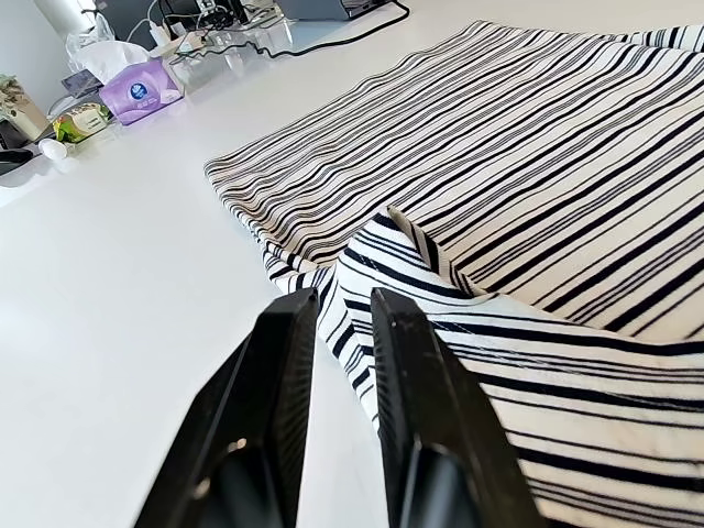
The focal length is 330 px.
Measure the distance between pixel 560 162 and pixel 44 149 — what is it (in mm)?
751

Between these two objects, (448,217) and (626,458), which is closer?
(626,458)

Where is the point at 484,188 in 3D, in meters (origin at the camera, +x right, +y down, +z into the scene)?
(0.076, -0.055, 0.196)

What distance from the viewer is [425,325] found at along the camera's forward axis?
7.2 cm

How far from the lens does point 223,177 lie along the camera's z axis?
31.0 centimetres

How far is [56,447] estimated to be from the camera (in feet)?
0.533

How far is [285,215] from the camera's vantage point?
0.789 ft

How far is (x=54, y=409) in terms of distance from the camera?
0.590 feet

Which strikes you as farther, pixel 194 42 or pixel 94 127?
pixel 194 42

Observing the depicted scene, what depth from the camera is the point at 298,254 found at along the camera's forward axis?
20.6 cm

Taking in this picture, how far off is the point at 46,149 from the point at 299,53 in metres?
0.453

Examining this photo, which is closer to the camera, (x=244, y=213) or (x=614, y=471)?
(x=614, y=471)

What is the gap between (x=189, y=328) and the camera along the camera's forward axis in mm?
190

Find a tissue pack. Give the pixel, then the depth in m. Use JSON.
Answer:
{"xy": [140, 88], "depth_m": 0.554}

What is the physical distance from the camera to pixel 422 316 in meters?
0.075

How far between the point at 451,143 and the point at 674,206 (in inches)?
5.32

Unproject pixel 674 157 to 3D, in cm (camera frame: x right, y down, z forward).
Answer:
(16.2, -6.3, 16.7)

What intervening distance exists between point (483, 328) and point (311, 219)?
14.3cm
